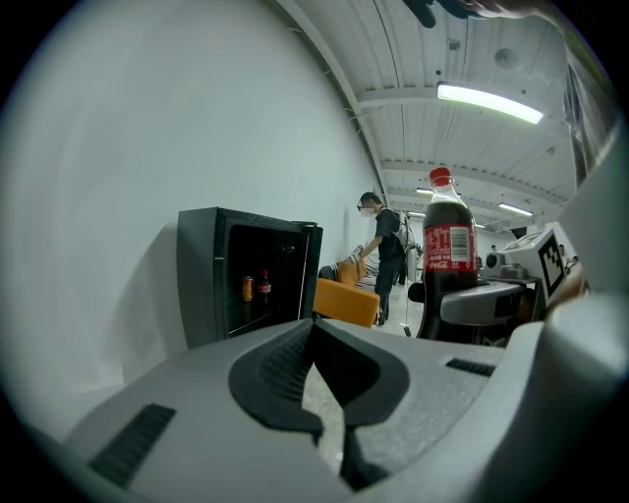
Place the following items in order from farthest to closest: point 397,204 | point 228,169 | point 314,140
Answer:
point 397,204
point 314,140
point 228,169

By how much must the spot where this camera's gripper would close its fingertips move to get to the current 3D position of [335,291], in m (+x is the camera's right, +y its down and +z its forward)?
(0.211, 0.368, 1.360)

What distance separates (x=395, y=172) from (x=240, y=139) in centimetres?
382.0

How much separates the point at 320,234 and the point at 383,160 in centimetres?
345.6

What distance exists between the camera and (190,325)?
427 millimetres

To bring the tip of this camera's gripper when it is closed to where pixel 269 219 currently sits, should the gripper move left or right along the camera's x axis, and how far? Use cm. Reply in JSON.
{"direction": "left", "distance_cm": 13.4}

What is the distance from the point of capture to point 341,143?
1580 millimetres

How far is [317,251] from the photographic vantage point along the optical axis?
0.598m

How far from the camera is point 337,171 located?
63.66 inches

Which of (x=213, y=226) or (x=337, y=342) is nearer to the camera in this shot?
(x=337, y=342)

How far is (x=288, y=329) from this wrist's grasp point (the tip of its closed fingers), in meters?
0.031

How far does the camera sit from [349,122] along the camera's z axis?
1.678 meters

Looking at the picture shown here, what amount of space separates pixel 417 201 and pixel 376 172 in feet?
7.325

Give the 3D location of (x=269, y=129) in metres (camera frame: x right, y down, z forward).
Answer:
(-0.273, -0.746, 0.745)

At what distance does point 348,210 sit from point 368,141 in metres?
1.325

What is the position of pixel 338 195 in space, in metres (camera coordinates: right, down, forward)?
(0.297, -0.672, 1.731)

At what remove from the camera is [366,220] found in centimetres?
311.5

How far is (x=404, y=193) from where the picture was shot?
4.122 metres

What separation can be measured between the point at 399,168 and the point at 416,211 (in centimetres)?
282.4

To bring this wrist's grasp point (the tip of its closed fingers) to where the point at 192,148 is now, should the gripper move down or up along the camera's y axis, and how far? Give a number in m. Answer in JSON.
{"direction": "up", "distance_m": 0.481}

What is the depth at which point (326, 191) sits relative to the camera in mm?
1469

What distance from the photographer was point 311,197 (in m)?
1.257

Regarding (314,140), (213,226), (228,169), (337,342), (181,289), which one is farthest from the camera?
(314,140)

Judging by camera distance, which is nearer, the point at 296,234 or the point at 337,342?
the point at 337,342

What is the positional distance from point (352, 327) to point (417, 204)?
20.341 feet

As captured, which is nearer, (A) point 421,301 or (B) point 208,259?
(A) point 421,301

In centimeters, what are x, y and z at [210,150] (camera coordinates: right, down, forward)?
(-46.7, -45.1, 51.7)
